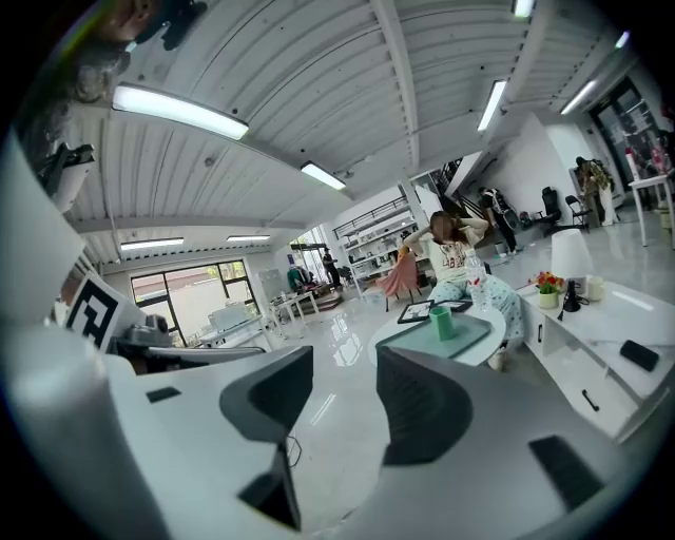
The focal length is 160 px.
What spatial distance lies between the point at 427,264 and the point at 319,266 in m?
2.984

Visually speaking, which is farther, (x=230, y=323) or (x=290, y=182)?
(x=290, y=182)

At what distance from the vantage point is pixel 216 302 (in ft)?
12.461

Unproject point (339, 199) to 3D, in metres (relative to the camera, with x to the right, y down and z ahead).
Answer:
(-0.091, -1.774, 3.920)

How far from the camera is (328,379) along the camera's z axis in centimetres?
142.5

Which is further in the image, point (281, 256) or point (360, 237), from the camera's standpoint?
point (281, 256)

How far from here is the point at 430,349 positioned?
0.406 m

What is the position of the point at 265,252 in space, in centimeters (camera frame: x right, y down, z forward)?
(-252.5, -52.4, 489.5)

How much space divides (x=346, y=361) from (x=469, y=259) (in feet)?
5.408

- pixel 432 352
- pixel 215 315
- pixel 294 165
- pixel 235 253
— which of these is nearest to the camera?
pixel 432 352

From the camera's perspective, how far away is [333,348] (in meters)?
2.054

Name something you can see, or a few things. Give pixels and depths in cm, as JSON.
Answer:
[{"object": "cup", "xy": [444, 323], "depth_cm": 40.4}, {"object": "seated person", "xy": [456, 259], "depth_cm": 107.3}]

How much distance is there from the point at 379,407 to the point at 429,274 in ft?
10.424

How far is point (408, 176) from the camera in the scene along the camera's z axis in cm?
351.8

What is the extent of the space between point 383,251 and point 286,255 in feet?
9.943

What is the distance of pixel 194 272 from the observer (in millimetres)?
3399

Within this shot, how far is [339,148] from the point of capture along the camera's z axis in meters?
2.228

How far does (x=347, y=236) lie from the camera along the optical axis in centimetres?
415.1
